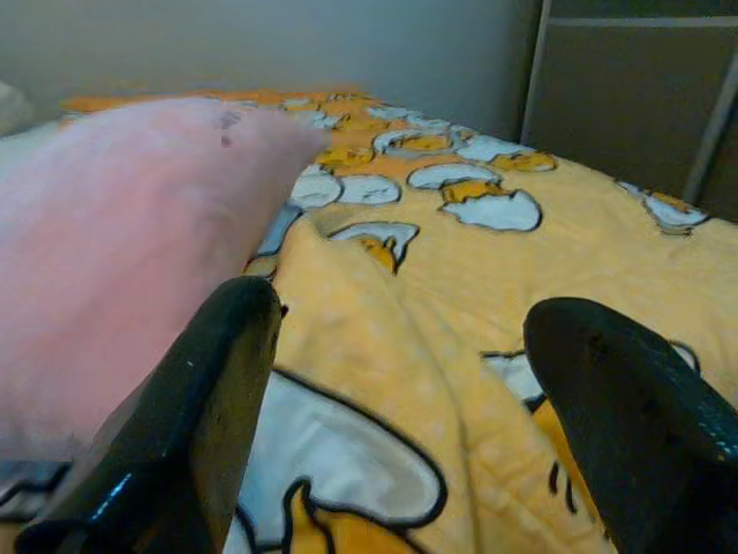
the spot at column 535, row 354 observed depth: 10.4 cm.
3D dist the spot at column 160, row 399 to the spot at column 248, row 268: 33.0 cm.
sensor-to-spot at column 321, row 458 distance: 27.0 cm.
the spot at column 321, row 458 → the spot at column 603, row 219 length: 45.7 cm.
